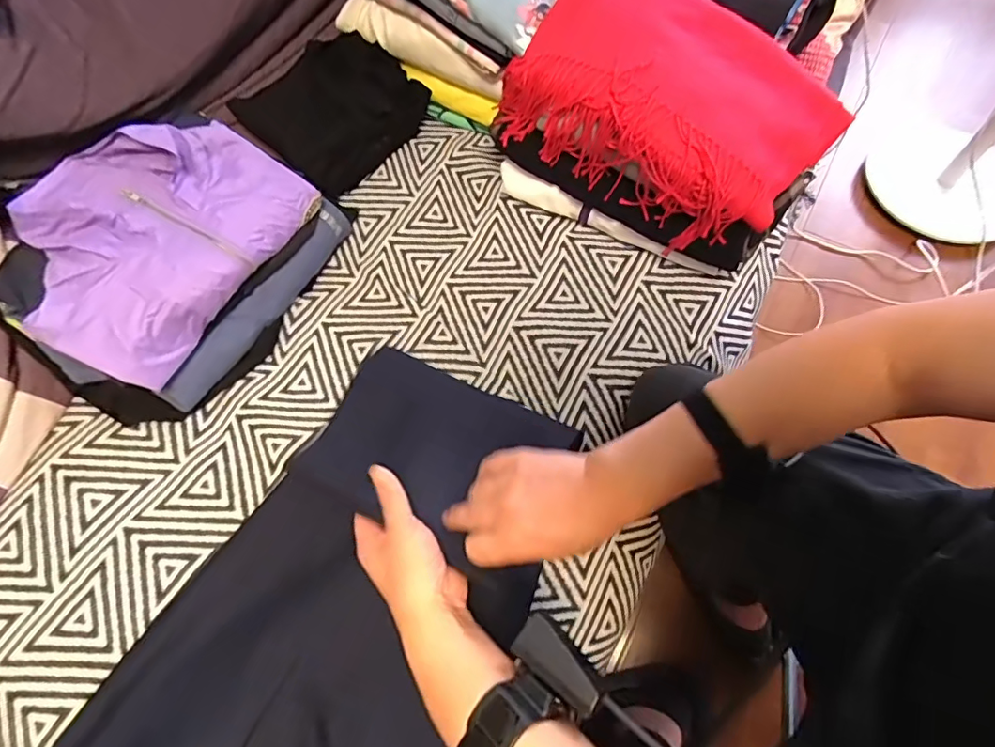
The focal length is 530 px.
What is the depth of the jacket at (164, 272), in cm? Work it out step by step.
Opposite edges: (226, 125), (37, 342)
True size ≈ 30.9 cm
Apparent size = √((226 − 37)² + (342 − 125)²) = 288 px
Depth = focal length × true size / apparent size = 530 × 30.9 / 288 = 56.9 cm
